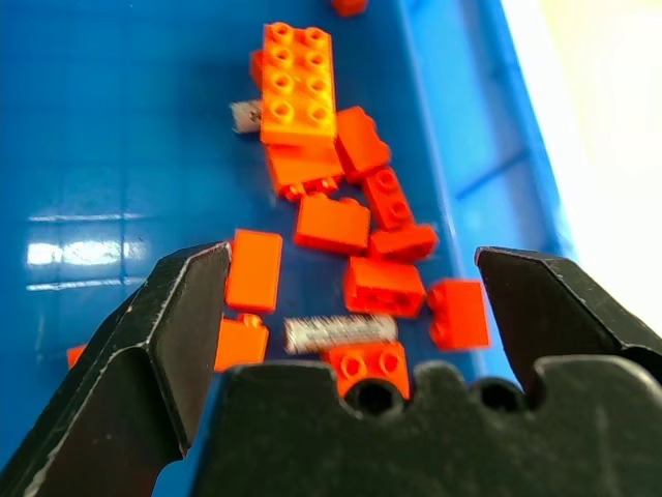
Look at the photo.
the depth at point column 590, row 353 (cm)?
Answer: 6.4 centimetres.
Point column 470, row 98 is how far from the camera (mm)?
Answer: I'd estimate 186 millimetres.
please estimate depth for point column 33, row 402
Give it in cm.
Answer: 13.9 centimetres or so.
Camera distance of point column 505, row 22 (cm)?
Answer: It's 17.1 centimetres away.
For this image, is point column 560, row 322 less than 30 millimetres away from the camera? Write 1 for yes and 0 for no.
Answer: 0
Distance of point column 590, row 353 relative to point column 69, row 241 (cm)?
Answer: Estimated: 17.2 centimetres.
